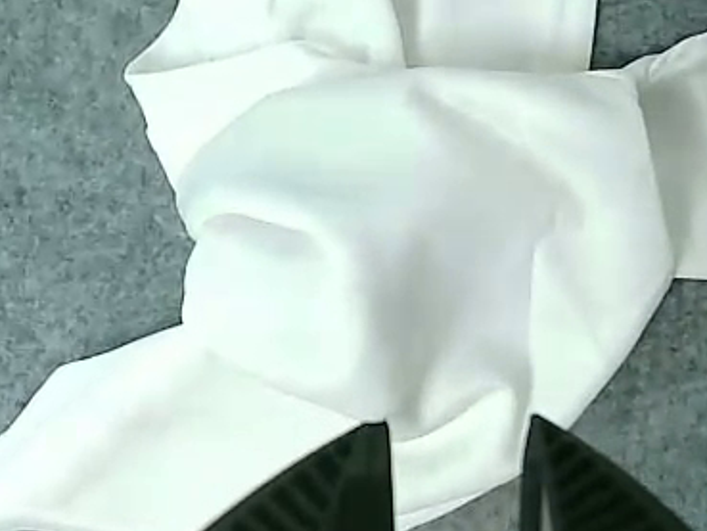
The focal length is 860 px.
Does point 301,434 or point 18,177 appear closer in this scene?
point 301,434

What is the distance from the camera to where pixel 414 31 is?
27.6cm

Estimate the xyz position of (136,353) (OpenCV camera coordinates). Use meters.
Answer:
(-0.064, 0.027, 0.266)

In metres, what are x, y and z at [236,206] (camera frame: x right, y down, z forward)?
(-0.029, -0.015, 0.225)

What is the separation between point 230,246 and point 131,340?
10.2 cm

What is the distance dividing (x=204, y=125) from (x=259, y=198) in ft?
0.23

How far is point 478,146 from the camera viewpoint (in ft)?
0.74

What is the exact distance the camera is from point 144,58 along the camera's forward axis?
30.4 cm

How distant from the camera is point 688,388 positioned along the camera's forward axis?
257mm

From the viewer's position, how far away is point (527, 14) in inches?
10.63

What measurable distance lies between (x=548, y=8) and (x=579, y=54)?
0.02 meters

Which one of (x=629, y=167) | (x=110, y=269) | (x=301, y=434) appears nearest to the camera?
(x=629, y=167)

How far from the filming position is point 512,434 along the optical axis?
0.24 metres

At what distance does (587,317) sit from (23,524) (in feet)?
0.62

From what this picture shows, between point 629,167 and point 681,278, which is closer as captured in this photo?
point 629,167

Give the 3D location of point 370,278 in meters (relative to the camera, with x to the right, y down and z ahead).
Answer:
(0.004, 0.003, 0.214)

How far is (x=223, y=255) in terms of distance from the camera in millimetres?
239

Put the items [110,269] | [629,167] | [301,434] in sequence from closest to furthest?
[629,167] → [301,434] → [110,269]

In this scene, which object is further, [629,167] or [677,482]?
[677,482]

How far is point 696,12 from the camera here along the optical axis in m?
0.26

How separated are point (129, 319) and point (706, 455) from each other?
20.3 centimetres

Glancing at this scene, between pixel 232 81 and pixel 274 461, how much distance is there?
116 millimetres

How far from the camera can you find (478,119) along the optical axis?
229mm
